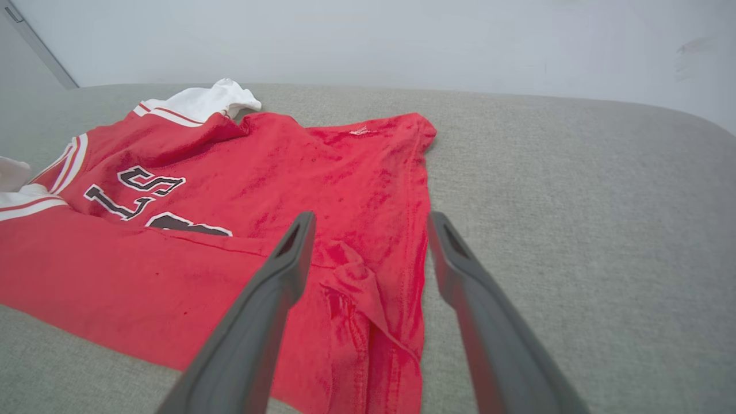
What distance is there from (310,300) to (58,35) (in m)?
1.030

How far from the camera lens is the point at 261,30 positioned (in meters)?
0.539

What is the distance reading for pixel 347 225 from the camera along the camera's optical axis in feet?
0.656

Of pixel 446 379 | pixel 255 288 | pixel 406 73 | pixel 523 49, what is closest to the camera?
pixel 255 288

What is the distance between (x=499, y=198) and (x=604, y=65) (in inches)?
16.65

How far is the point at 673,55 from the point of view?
40.5 centimetres

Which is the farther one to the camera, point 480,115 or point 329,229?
point 480,115

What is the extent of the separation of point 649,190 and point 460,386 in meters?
0.227

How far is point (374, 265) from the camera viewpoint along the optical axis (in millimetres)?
183

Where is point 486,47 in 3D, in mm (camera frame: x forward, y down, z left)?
(469, -265, -203)

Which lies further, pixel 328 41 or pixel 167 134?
pixel 328 41

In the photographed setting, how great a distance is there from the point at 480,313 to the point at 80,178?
13.19 inches

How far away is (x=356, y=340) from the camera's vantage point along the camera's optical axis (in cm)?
14.0

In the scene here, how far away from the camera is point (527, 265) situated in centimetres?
18.3

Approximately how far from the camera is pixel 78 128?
1.158ft

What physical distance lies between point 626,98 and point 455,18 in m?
0.330

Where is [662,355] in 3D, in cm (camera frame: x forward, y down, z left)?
(14.4, 8.5, -16.4)

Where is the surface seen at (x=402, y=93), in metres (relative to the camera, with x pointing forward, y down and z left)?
(0.365, -0.144, -0.047)

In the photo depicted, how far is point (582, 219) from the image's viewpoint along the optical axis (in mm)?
205

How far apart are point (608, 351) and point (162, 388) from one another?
251 millimetres

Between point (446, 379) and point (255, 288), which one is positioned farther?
point (446, 379)

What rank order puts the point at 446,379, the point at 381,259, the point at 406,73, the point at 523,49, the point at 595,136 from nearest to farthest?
the point at 446,379
the point at 381,259
the point at 595,136
the point at 523,49
the point at 406,73

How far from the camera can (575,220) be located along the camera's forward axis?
0.205 metres
